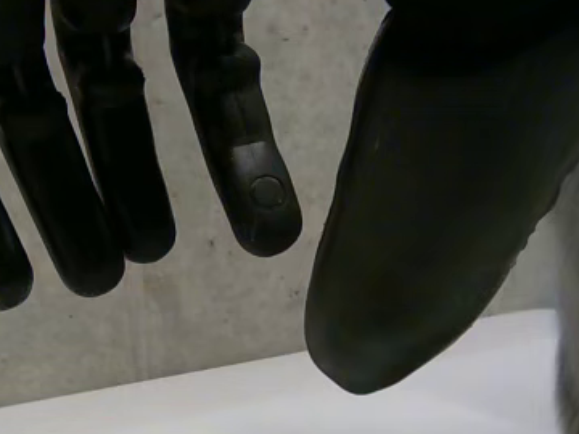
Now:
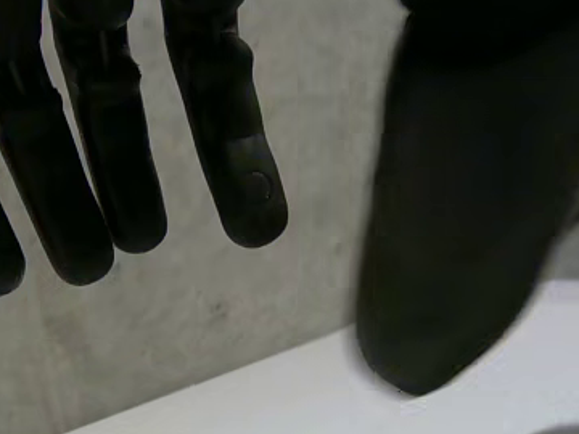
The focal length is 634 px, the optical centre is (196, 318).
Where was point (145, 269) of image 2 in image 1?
[238, 246]
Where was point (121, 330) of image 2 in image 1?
[209, 297]
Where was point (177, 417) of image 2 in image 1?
[252, 379]
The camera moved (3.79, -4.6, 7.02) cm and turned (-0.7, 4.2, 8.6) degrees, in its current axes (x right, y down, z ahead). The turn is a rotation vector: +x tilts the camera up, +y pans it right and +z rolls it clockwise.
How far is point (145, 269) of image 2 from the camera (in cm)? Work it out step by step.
In image 1: (238, 246)
Lens distortion: small
Without the rotation = (238, 246) rotated by (0.7, -4.2, -8.6) degrees = (180, 236)
Parallax in x = 180 − 145 = 35 px
Pixels from centre = 180 − 196 = -16 px
Depth = (focal length × move right − pixels from centre × move ahead) / parallax = (634 × 3.79 − (-16) × 7.02) / 35 = (2402.86 − (-112.32)) / 35 = 2515.18 / 35 = 71.9 cm
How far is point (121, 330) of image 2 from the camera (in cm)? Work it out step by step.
In image 1: (209, 297)
Lens distortion: small
Without the rotation = (209, 297) rotated by (0.7, -4.2, -8.6) degrees = (159, 291)
Parallax in y = 291 − 330 = -39 px
Pixels from centre = 291 − 318 = -27 px
Depth = (focal length × move down − pixels from centre × move ahead) / parallax = (634 × (-4.6) − (-27) × 7.02) / (-39) = (-2916.4 − (-189.54)) / (-39) = -2726.86 / (-39) = 69.9 cm
